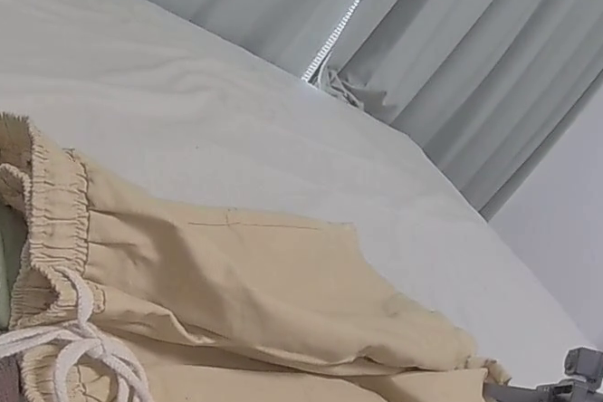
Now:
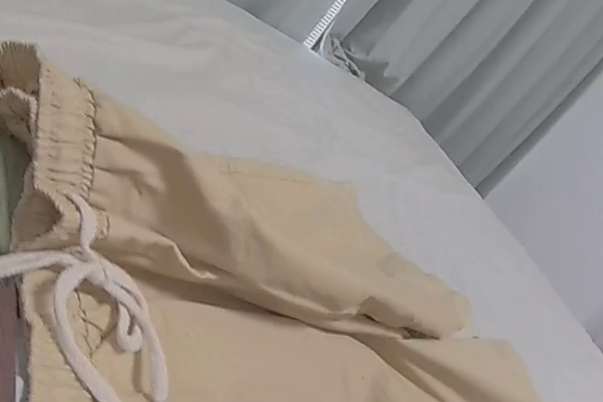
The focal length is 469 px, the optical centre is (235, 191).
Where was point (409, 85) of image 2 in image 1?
[409, 112]
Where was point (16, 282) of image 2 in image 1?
[17, 360]
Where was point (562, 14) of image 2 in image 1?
[557, 32]
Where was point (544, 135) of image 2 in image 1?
[546, 152]
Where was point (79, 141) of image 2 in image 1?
[72, 217]
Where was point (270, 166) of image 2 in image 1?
[269, 212]
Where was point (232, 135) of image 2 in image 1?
[230, 182]
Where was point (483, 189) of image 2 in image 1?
[488, 212]
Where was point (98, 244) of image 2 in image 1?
[95, 317]
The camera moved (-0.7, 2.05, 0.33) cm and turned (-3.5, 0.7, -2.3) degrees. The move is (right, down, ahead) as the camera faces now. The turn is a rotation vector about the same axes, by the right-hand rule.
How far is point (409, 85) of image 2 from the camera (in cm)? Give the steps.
Same point in image 1: (409, 112)
Lens distortion: too large to triangulate
Depth by eye ≈ 167.0 cm
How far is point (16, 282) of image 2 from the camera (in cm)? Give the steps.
Same point in image 1: (17, 360)
Lens distortion: too large to triangulate
Depth by eye ≈ 20.2 cm
